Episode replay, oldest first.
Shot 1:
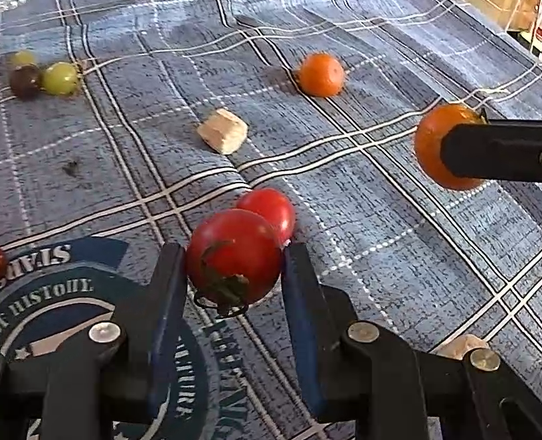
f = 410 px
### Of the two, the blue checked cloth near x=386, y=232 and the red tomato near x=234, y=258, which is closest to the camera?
red tomato

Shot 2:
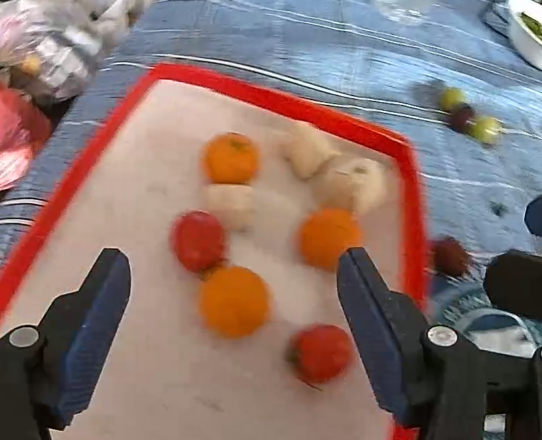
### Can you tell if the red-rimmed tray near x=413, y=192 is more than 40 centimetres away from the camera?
no

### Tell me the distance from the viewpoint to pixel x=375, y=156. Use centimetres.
29.4

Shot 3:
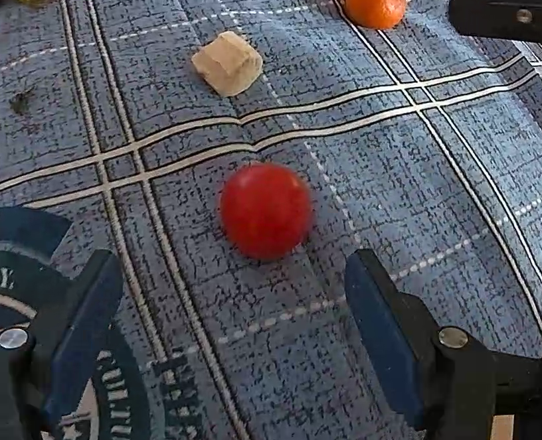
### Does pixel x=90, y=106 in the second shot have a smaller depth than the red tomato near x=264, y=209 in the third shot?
no

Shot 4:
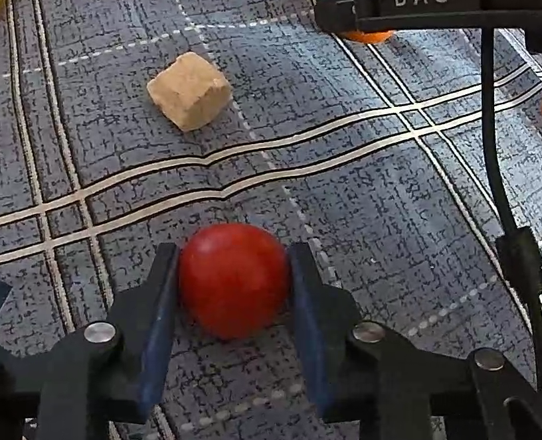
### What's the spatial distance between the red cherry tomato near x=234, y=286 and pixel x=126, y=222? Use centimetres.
4.9

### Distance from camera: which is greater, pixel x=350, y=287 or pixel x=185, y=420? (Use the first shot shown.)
pixel x=350, y=287

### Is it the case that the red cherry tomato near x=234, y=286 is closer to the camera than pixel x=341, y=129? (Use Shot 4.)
yes

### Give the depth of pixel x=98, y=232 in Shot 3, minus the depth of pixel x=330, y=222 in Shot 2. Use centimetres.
-8.0

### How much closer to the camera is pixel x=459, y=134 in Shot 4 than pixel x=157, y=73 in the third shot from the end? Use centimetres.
9.6

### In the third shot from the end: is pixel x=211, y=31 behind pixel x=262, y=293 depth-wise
yes

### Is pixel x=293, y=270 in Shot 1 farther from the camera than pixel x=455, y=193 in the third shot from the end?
no

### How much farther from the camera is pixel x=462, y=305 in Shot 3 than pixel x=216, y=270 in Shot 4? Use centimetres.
5.2

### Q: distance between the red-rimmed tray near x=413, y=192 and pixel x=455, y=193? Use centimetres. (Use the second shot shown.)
6.3

